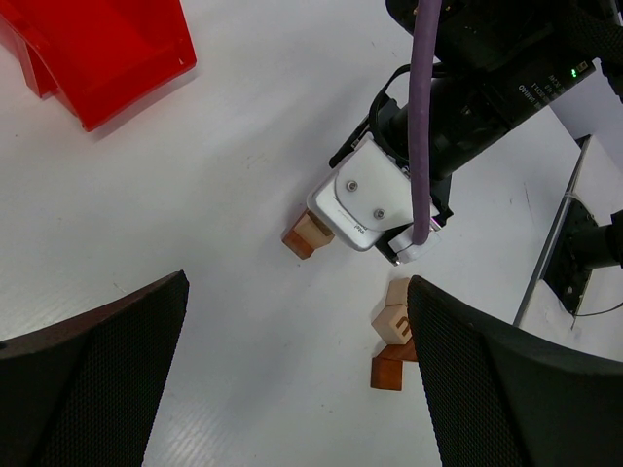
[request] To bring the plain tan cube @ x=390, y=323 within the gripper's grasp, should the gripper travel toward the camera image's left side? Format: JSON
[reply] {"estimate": "no"}
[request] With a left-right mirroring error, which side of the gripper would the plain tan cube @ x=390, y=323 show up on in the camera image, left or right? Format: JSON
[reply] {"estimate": "left"}
